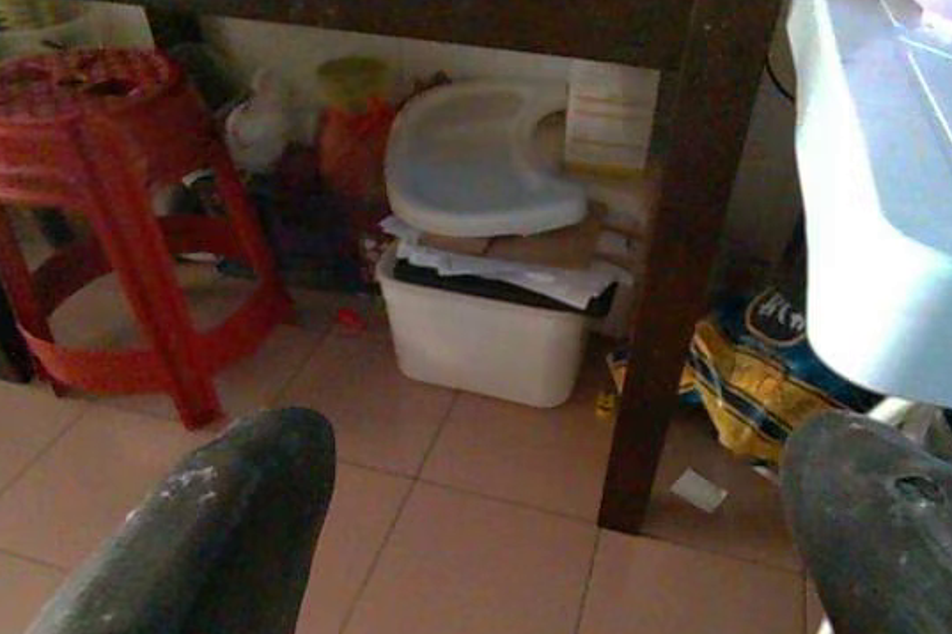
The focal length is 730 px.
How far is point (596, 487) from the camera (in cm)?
103.0
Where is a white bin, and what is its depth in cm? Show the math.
Position in the image: (495, 347)
Endpoints: (387, 306), (577, 375)
Apparent size = sqrt((577 - 387)**2 + (375 - 306)**2) = 202 px
True size ~ 30.1 cm
Distance = focal length * true size / apparent size = 730 * 30.1 / 202 = 108.8 cm
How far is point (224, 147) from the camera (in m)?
1.020
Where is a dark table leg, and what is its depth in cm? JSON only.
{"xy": [734, 15], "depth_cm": 52.4}
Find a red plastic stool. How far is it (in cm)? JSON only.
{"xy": [80, 130], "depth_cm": 84.4}
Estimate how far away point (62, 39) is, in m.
1.277
